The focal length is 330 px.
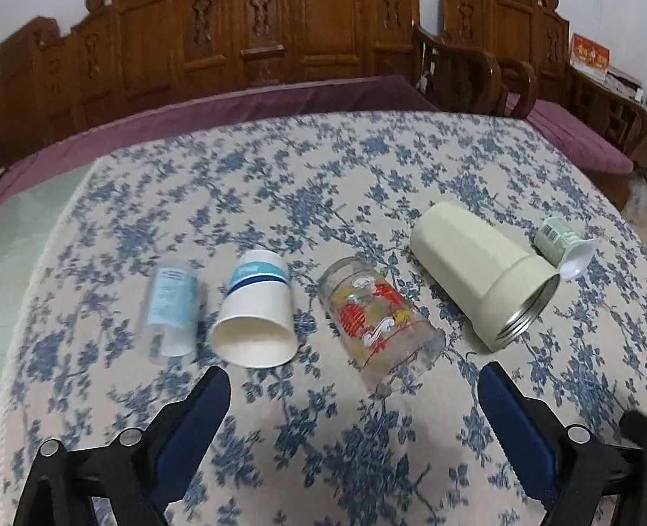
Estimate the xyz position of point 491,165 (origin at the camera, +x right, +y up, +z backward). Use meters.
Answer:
(0.279, 0.169, -0.484)

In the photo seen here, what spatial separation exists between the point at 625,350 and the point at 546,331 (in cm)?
12.4

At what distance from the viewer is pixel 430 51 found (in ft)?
3.056

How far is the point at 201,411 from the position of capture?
0.309ft

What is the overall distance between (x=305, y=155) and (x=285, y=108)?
0.518 m

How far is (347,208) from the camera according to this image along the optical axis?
402mm

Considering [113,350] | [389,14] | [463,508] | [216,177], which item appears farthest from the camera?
[389,14]

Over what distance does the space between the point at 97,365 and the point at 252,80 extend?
1.108 metres

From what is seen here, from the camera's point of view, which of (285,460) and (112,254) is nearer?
(285,460)

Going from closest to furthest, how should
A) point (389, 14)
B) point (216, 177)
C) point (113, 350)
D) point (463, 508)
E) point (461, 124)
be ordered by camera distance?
point (463, 508) < point (113, 350) < point (216, 177) < point (461, 124) < point (389, 14)

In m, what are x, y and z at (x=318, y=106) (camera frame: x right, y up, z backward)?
(-0.023, 0.470, -0.909)

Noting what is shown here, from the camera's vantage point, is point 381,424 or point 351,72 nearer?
point 381,424

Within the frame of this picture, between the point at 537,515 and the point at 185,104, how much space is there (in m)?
1.339

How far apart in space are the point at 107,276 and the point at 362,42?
1.153 meters

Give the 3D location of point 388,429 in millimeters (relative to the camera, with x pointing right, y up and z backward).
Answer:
(48, -129, -227)

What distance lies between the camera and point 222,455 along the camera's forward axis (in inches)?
8.48

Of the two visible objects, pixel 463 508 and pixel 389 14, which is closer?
pixel 463 508

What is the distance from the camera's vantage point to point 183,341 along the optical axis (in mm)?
257

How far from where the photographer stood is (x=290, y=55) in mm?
1027

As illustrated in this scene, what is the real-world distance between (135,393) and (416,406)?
24.9 cm

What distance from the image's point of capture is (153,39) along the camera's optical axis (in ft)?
2.962

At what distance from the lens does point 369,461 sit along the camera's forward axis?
0.211 metres

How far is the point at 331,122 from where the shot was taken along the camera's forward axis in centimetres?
57.6
